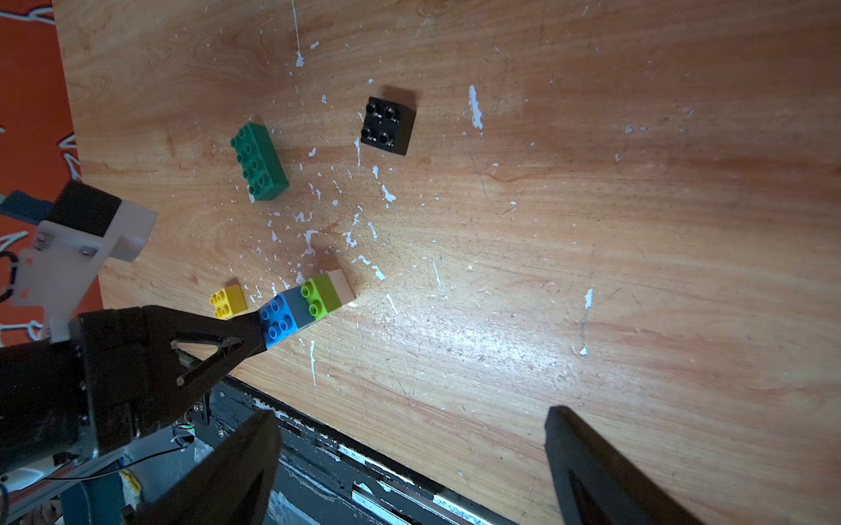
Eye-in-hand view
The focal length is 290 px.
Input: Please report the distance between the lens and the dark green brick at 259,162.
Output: 28.1 cm.
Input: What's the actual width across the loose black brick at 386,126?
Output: 3.7 cm.
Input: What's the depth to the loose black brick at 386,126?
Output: 21.5 cm.
